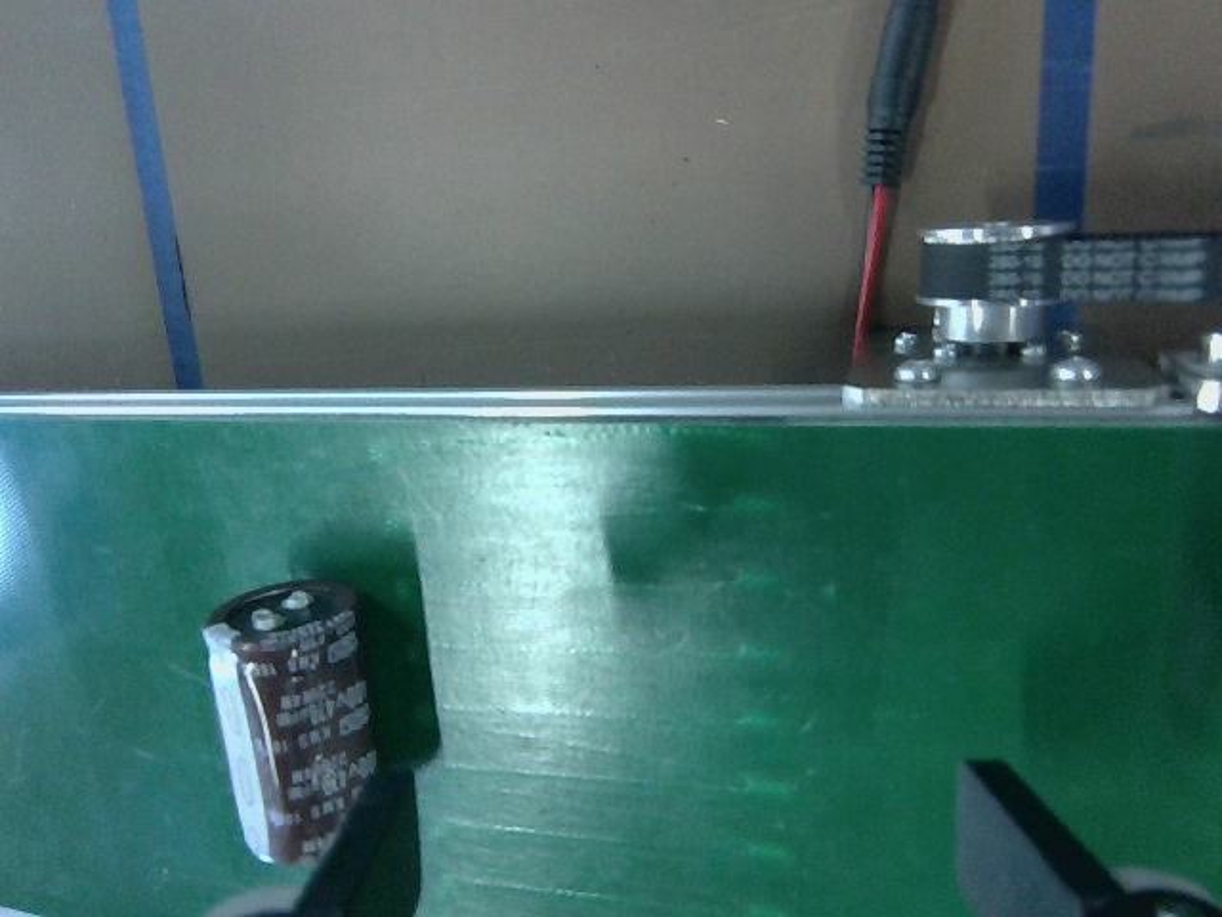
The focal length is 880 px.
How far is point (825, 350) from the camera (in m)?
0.213
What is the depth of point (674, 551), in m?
0.163
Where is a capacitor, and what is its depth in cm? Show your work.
Pixel: (291, 686)
Edges: (275, 586), (310, 860)
Span in pixels = √((310 - 275)² + (860 - 586)²) = 276 px
True span ≈ 5.9 cm
Distance = focal length · true span / span in pixels = 880 · 5.9 / 276 = 18.8 cm
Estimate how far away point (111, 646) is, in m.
0.213
